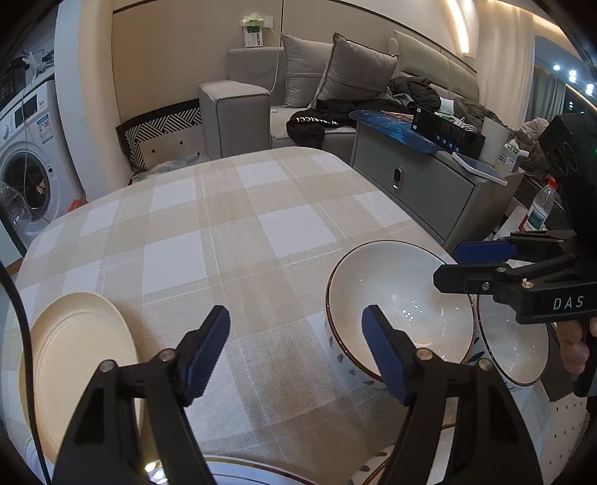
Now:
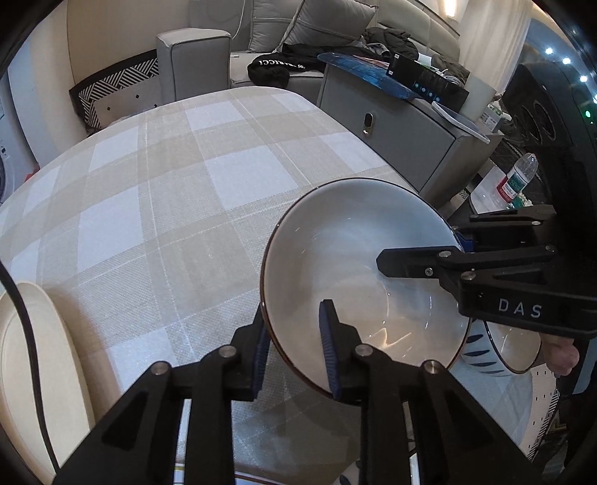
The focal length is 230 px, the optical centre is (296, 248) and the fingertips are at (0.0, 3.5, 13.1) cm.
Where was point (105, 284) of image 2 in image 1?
[169, 306]
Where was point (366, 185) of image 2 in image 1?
[397, 246]
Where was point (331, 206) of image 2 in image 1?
[370, 260]
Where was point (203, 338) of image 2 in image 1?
[255, 354]
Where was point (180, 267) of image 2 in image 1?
[239, 299]
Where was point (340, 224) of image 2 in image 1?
[377, 275]
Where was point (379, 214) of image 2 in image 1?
[406, 269]
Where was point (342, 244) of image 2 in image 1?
[377, 289]
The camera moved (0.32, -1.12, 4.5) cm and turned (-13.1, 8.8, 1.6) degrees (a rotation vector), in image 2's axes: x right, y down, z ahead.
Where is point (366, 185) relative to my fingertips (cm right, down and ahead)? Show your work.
In image 1: (397, 246)
Lens distortion: too large to triangulate
Estimated depth ~ 13.3 cm
Right of the camera ~ 4.3 cm
Down from the camera ~ -3.9 cm
From the fingertips = (right, down, depth) - fingertips = (4.3, -3.9, 13.3) - (0.0, 3.5, 13.1) = (4.3, -7.4, 0.2) cm
Is that point where the fingertips would close? no
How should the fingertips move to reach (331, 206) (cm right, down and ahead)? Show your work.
In image 1: (370, 260)
Lens distortion: small
Corrected for the turn = (370, 260) rotated by (13.1, -8.8, -1.6) degrees = (333, 206)
Disparity in x = 333 - 331 = 2 px, too small to triangulate
Estimated depth ~ 13.6 cm
Right of the camera = (x - centre x) * depth / focal length = (331 - 296) * 13.6 / 230 = 2.1 cm
Down from the camera = (y - centre y) * depth / focal length = (206 - 248) * 13.6 / 230 = -2.5 cm
From the fingertips = (right, down, depth) - fingertips = (2.1, -2.5, 13.6) - (0.0, 3.5, 13.1) = (2.1, -6.0, 0.5) cm
Is that point where the fingertips would close? no
